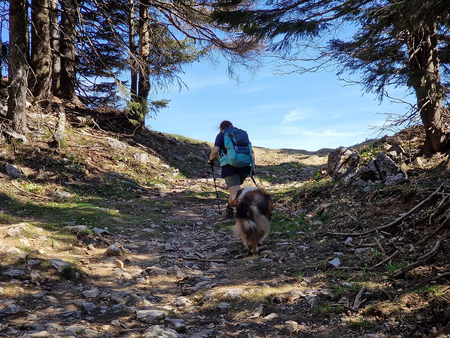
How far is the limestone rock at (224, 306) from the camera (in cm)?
343.8
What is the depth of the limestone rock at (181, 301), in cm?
363.9
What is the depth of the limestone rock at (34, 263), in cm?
400.4
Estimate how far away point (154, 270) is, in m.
4.559
